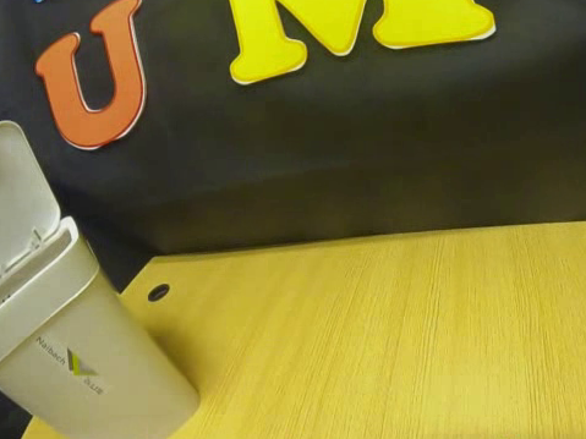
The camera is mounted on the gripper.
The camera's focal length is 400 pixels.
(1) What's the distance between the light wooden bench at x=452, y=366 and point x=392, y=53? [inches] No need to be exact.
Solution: about 18 inches
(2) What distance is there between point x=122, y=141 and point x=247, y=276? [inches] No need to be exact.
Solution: about 15 inches
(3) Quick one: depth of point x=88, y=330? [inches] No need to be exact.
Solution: about 14 inches
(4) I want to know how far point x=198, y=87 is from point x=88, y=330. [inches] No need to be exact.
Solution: about 17 inches
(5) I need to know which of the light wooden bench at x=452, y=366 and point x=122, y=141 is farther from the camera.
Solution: point x=122, y=141
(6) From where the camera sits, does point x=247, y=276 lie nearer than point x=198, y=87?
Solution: nope
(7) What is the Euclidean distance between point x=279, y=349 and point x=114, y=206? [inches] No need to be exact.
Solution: about 21 inches
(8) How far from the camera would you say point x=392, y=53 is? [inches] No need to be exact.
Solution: about 18 inches
